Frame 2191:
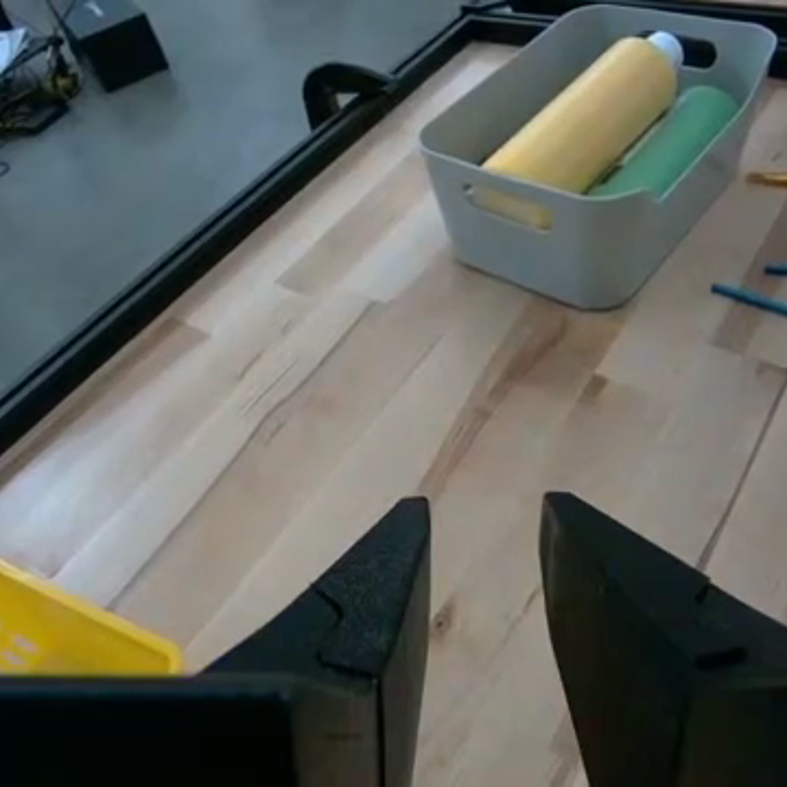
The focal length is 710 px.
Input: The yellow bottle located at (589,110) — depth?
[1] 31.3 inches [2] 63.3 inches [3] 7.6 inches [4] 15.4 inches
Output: [4]
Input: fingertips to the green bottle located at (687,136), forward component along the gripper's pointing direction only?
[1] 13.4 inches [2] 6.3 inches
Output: [1]
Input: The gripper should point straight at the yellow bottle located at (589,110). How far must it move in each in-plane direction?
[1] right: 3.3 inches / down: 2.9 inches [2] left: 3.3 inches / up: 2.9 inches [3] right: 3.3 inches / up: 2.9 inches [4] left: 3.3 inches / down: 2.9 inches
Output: [3]
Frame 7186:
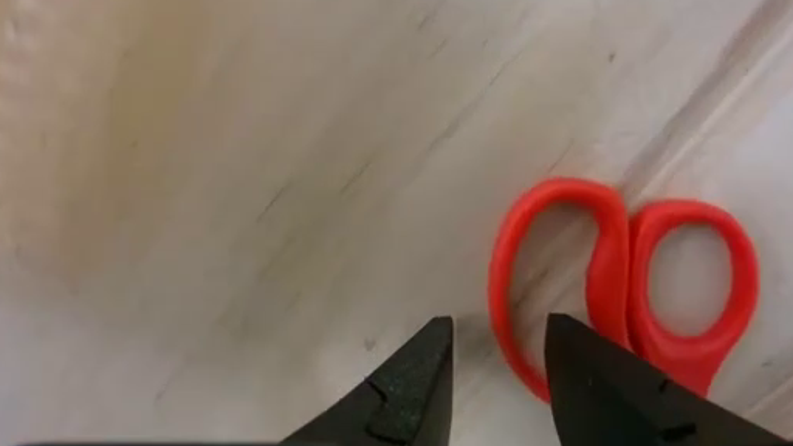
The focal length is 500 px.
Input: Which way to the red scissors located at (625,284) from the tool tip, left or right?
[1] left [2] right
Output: [2]
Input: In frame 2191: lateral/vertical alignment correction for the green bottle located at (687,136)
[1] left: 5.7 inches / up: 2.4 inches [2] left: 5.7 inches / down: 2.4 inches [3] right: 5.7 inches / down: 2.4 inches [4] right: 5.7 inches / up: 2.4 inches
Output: [4]
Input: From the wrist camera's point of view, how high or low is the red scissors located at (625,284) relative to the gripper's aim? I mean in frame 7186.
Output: Up: 0.5 inches
